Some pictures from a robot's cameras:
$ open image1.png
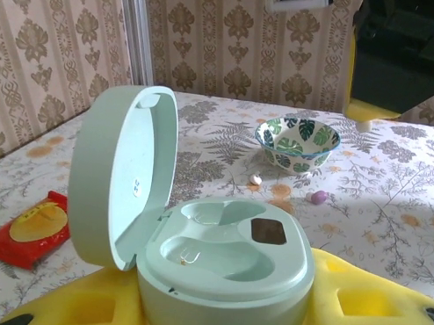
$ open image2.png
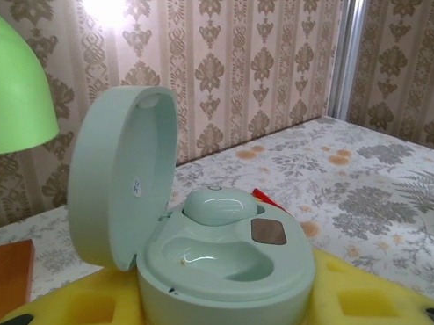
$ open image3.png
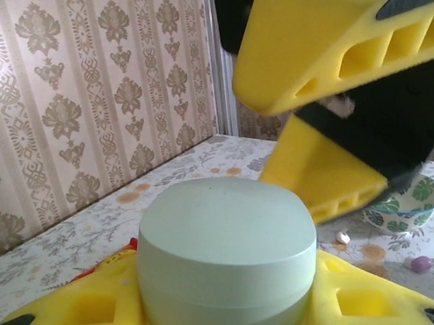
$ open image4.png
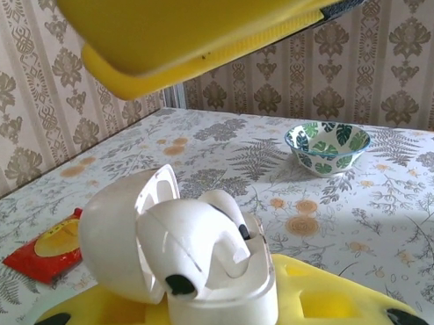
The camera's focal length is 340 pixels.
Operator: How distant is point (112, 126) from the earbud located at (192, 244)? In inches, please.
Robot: Best guess: 28.7 inches.
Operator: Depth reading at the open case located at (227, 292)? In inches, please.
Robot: I'd estimate 2.6 inches.
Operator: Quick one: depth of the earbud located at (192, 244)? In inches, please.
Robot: 2.5 inches or so.
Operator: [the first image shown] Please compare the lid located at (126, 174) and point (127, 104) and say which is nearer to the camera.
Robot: Point (127, 104) is nearer the lens.
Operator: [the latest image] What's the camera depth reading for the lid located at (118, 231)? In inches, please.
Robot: 2.8 inches.
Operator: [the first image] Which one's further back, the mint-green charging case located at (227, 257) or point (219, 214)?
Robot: Point (219, 214) is further away.
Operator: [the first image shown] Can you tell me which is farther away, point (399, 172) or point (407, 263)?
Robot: Point (399, 172) sits farther back.
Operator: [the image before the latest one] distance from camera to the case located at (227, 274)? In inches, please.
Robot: That's 2.3 inches.
